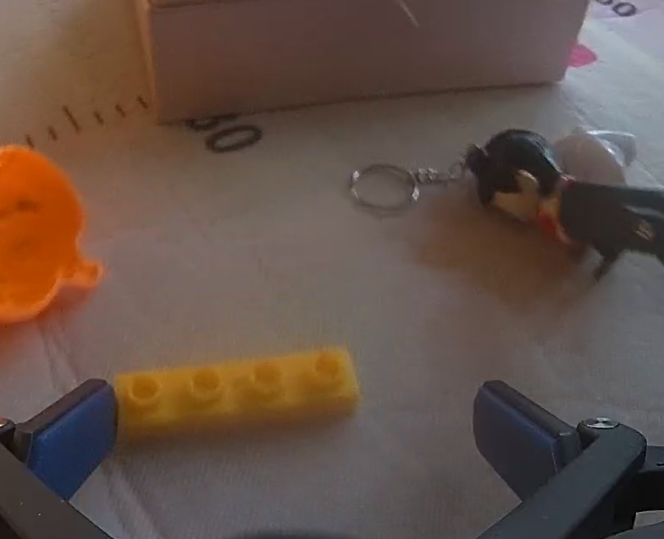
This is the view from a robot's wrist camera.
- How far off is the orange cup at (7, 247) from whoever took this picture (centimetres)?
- Approximately 17.8 centimetres.
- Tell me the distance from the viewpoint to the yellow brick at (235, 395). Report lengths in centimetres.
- Approximately 16.3 centimetres.
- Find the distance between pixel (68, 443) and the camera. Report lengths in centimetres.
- Approximately 10.9 centimetres.
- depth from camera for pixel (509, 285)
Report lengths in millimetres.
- Approximately 206 millimetres.
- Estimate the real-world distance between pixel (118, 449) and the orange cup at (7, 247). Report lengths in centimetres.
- Approximately 7.4 centimetres.
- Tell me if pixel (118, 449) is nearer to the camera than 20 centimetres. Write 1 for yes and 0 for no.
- 1
